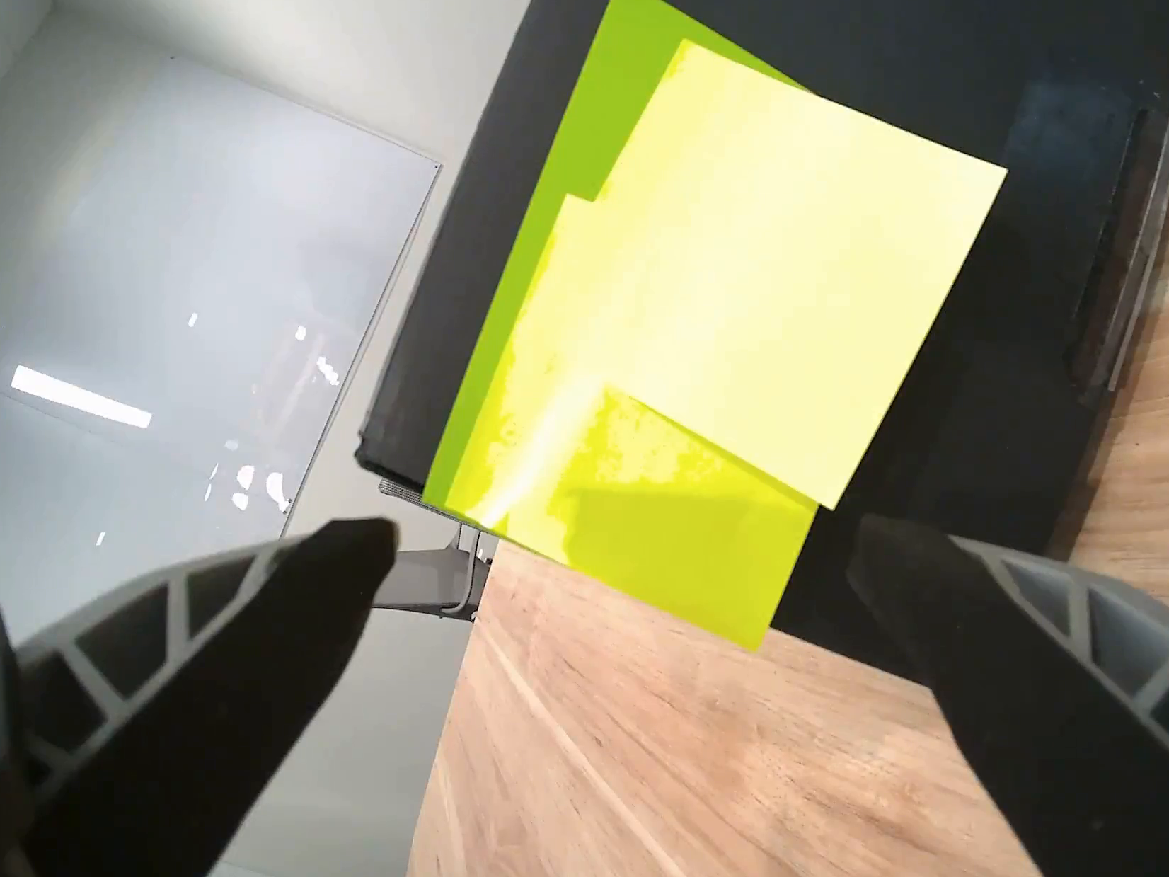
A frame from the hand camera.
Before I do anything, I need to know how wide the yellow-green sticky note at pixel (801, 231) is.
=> Around 7.5 cm, I'd say.
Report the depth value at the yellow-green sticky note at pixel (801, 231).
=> About 14.4 cm from the camera.
